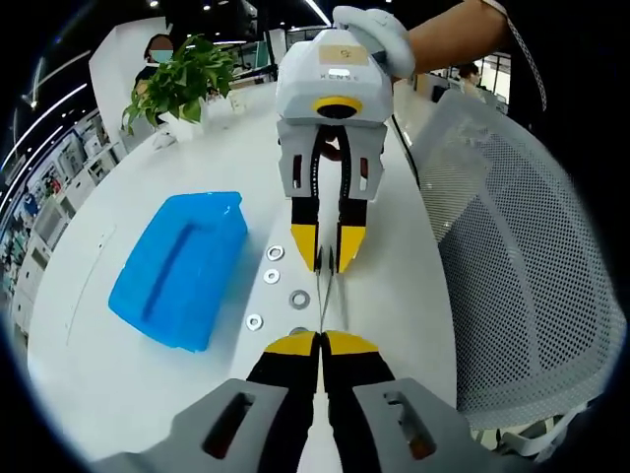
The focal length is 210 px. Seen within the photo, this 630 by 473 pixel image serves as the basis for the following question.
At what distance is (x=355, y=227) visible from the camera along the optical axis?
0.549ft

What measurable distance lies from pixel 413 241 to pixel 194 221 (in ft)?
0.917

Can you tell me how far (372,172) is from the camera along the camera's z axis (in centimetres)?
15.4

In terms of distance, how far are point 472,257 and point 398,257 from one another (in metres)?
0.101

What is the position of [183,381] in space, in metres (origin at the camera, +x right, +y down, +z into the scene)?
(-0.127, 0.134, 0.127)

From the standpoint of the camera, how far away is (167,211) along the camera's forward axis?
216mm

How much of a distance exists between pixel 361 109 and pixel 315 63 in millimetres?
37

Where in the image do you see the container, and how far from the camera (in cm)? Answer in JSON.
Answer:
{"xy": [177, 266], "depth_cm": 21.0}

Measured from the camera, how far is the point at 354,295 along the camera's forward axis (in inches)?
7.25

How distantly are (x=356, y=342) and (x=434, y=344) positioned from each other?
0.345 feet

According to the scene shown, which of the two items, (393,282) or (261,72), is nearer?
(393,282)

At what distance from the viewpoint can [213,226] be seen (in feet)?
0.804

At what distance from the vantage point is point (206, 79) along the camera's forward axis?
402mm

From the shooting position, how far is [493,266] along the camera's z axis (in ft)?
0.529

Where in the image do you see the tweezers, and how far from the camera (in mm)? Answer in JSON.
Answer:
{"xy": [323, 296], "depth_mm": 185}

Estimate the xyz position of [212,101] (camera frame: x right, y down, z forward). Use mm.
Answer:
(-722, -906, 1039)

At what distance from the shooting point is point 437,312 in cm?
16.3

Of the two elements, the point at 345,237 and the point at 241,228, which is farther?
the point at 241,228

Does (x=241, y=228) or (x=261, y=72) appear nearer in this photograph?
(x=241, y=228)
